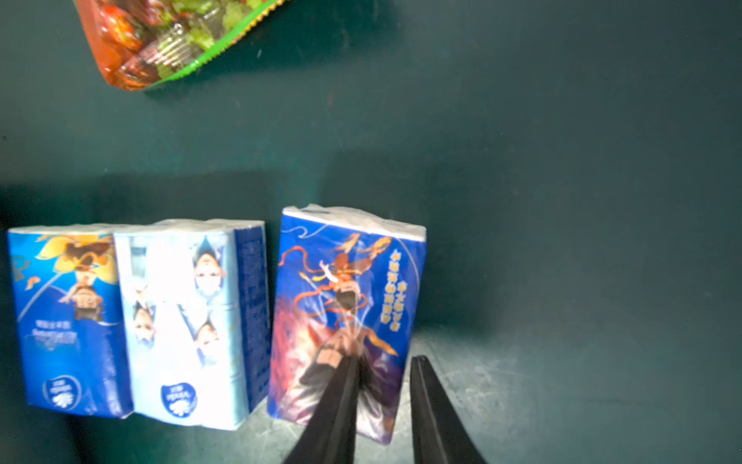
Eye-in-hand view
Input: Tapping the blue-white tissue pack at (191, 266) on its left edge sends it which way, toward the centre or away from the centre of the image?
A. toward the centre
B. away from the centre
Output: A. toward the centre
Input: After spinning the image half a turn, is the blue-white tissue pack on the right-hand side?
A. yes
B. no
Output: A. yes
